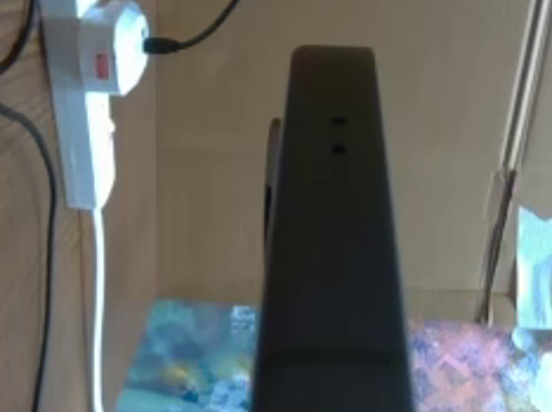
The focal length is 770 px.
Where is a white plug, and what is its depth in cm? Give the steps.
Pixel: (93, 29)
Edges: (48, 62), (142, 51)
Size in pixels = sqrt((142 - 48)^2 + (62 - 51)^2) = 95 px
True size: about 6.0 cm
Distance = focal length * true size / size in pixels = 770 * 6.0 / 95 = 48.6 cm
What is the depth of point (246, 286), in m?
1.040
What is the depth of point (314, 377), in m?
0.078
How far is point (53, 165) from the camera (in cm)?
52.4
